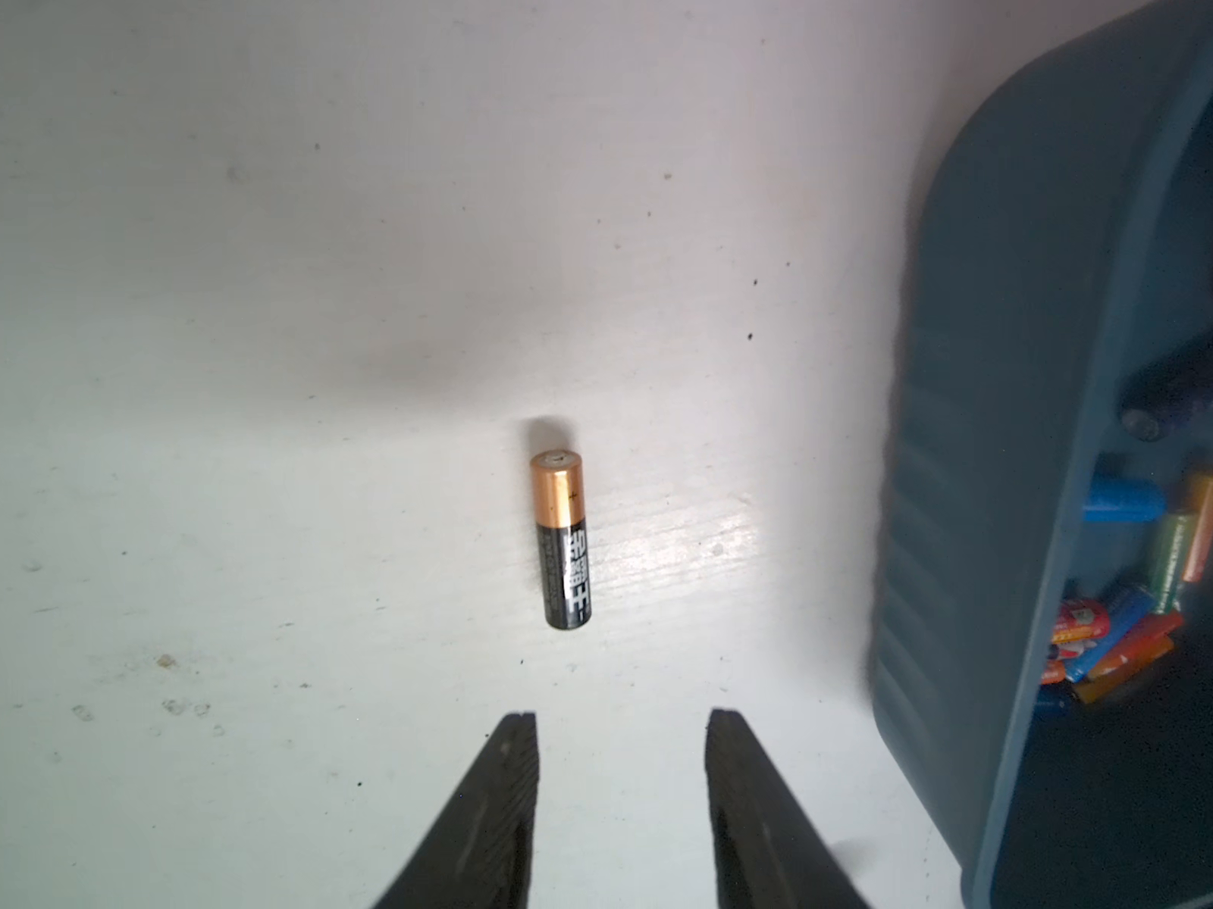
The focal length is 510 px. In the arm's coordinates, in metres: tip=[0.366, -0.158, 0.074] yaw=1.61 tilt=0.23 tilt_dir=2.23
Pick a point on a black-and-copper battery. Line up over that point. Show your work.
Black-and-copper battery: pixel (562, 543)
Going straight down, the gripper lands at: (594, 575)
Gap right in the picture ≈ -0.009 m
Gap up in the picture ≈ 0.011 m
Picture right, in the arm's axes = (cos(yaw), sin(yaw)) = (cos(1.61), sin(1.61)) = (-0.039, 0.999)
Picture up, in the arm's axes = (-sin(yaw), cos(yaw)) = (-0.999, -0.039)
Move = gap right * picture right + gap up * picture up = -0.009 * (-0.039, 0.999) + 0.011 * (-0.999, -0.039) = (-0.011, -0.009) m
Target = tip + move = (0.366, -0.158) + (-0.011, -0.009) = (0.355, -0.167) m
Length of the move = sqrt((-0.011)^2 + (-0.009)^2) = 0.014 m
Lined up before moving (within 0.02 m)? 0.014 < 0.02, so yes
